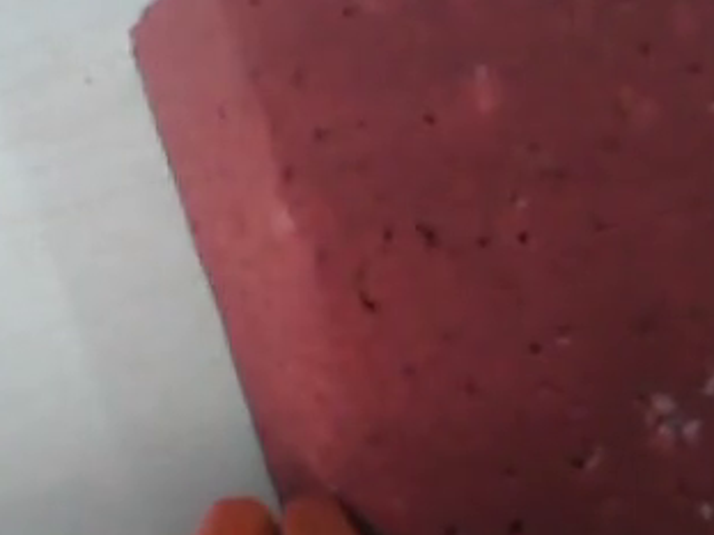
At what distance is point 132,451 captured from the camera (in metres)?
0.14

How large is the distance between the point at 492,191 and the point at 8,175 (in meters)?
0.06

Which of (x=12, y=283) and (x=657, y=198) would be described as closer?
(x=657, y=198)

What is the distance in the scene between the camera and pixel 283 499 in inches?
5.41

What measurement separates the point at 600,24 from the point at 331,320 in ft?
0.14

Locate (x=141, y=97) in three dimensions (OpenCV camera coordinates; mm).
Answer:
(-28, -22, 146)

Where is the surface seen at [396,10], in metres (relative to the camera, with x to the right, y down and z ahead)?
(0.004, -0.025, 0.112)

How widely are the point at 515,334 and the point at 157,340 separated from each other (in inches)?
2.11

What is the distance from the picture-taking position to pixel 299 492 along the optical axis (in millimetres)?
128

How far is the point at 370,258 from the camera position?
109 millimetres

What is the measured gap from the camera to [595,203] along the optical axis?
0.12 meters

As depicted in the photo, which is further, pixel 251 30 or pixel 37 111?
pixel 37 111

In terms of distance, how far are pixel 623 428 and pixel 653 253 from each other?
18 millimetres

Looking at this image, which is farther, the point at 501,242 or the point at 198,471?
the point at 198,471

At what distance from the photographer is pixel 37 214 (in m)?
0.14

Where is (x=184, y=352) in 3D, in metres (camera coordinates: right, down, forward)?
(-0.023, 0.011, 0.147)

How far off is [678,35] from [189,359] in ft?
0.23

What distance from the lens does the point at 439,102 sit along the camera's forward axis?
0.11 metres

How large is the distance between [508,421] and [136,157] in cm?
6.2

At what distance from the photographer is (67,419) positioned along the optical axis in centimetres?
14.2

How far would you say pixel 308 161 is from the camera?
109mm
